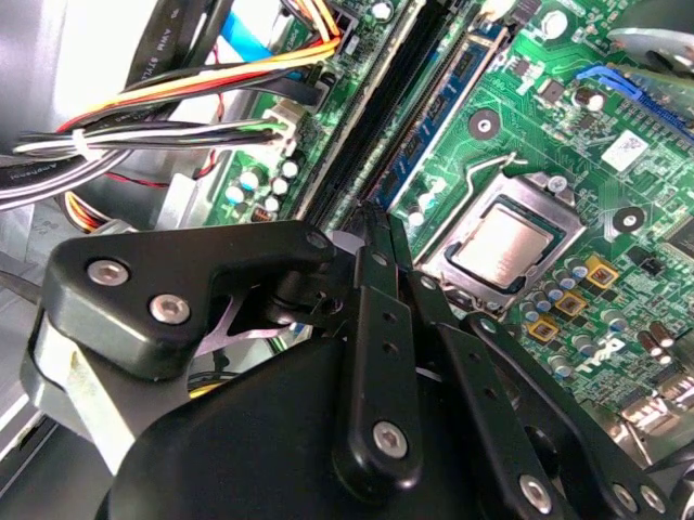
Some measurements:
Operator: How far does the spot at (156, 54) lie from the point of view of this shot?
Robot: roughly 11.5 centimeters
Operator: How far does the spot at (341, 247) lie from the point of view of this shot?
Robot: roughly 13.6 centimeters
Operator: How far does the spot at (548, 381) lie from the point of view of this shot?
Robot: roughly 10.7 centimeters
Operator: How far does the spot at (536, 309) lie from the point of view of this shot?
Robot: roughly 20.1 centimeters
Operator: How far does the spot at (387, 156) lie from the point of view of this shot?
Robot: roughly 17.3 centimeters
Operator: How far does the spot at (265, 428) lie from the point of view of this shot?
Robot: roughly 6.5 centimeters
